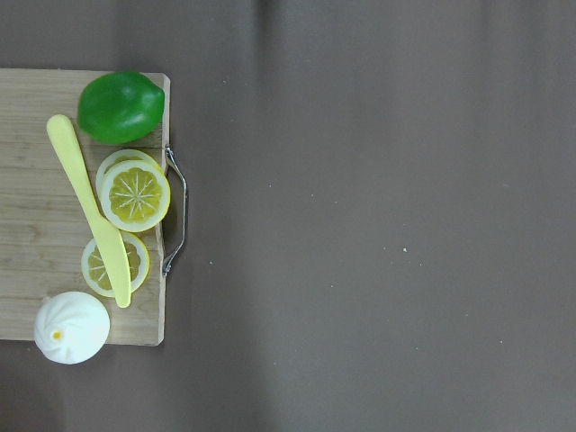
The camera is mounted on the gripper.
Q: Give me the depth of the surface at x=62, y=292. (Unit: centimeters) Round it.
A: 37 centimeters
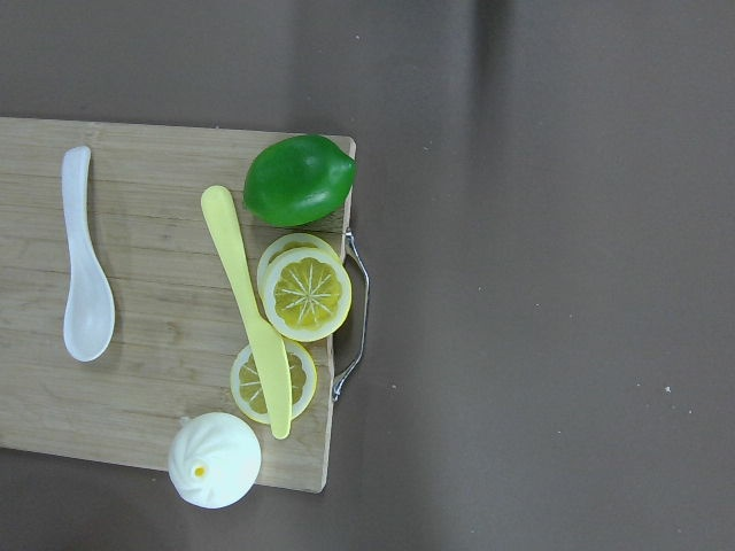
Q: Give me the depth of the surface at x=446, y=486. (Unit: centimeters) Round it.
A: 36 centimeters
